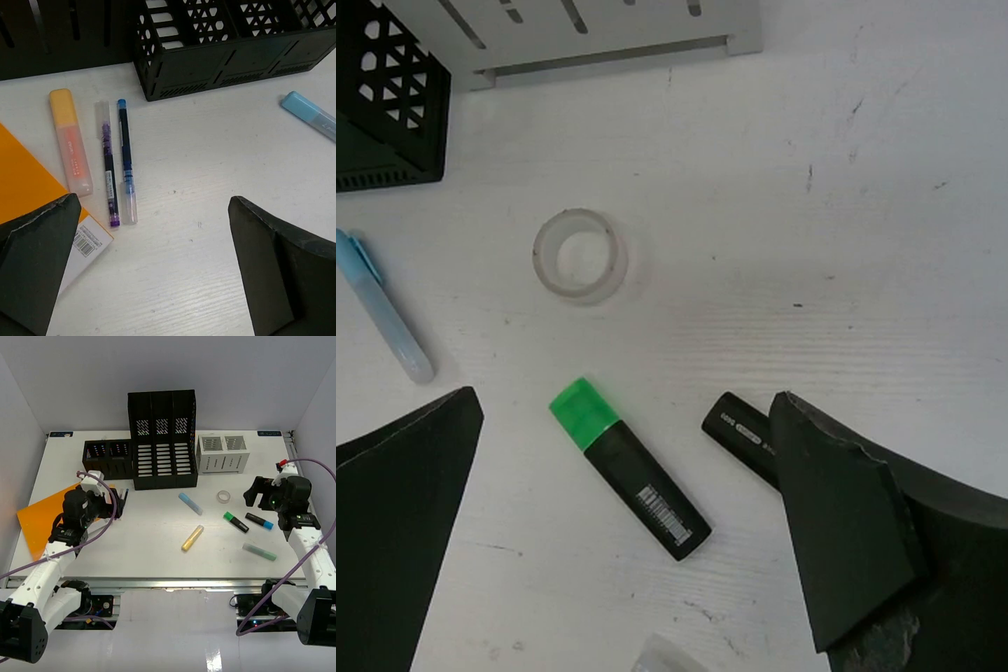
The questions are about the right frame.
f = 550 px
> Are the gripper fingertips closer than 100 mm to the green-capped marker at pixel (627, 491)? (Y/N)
N
